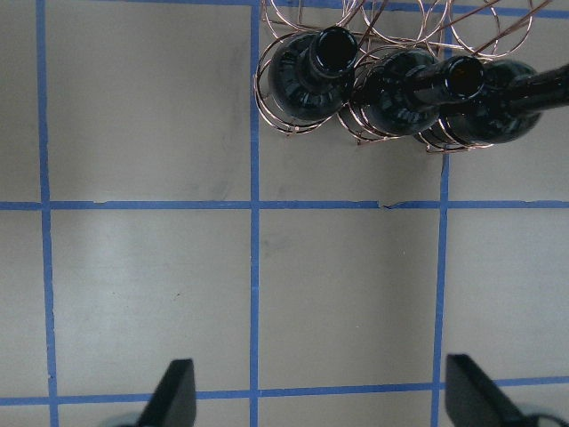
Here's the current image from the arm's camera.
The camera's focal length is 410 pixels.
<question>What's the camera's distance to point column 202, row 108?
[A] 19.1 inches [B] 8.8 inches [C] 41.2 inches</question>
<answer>A</answer>
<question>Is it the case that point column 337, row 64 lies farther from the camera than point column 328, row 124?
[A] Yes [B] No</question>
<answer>B</answer>
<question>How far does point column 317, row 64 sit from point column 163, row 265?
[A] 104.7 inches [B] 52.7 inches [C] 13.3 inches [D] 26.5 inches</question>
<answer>C</answer>
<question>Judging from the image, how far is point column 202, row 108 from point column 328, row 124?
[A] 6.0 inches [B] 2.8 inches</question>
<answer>A</answer>
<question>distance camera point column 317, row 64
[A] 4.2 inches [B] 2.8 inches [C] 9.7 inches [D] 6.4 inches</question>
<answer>C</answer>
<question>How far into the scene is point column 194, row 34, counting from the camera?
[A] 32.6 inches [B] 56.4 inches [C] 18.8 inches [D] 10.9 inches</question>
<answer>C</answer>
